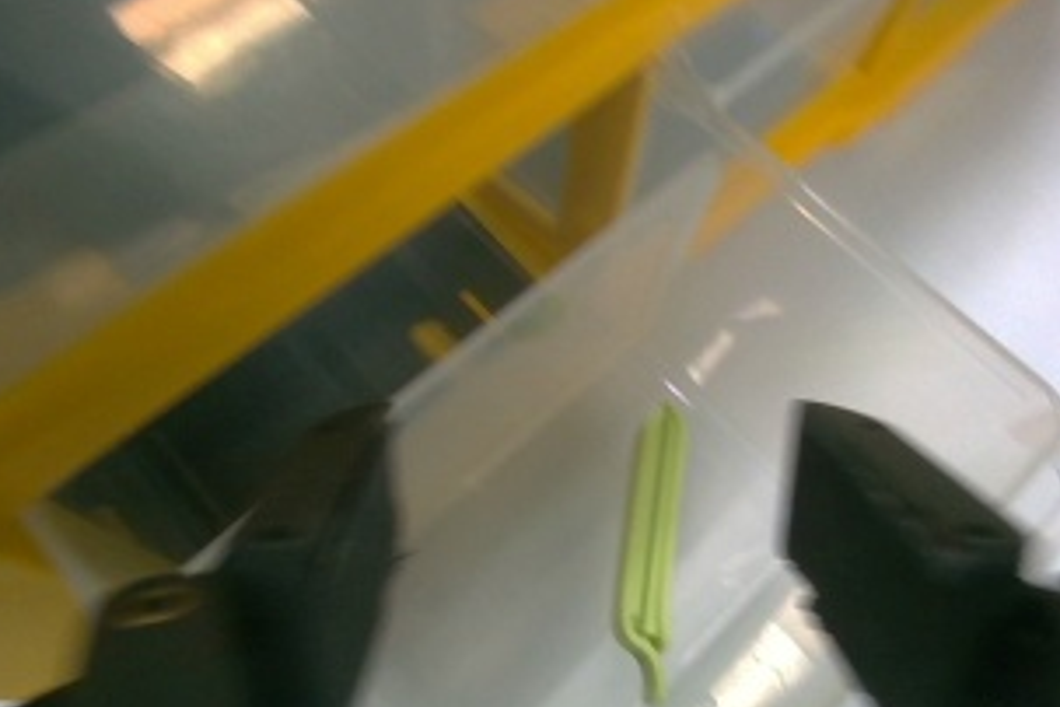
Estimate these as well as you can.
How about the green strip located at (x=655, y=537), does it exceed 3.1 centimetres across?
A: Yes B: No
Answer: B: No
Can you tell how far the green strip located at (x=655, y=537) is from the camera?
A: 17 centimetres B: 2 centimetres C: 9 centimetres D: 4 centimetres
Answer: A: 17 centimetres
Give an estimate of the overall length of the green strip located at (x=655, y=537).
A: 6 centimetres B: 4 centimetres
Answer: A: 6 centimetres
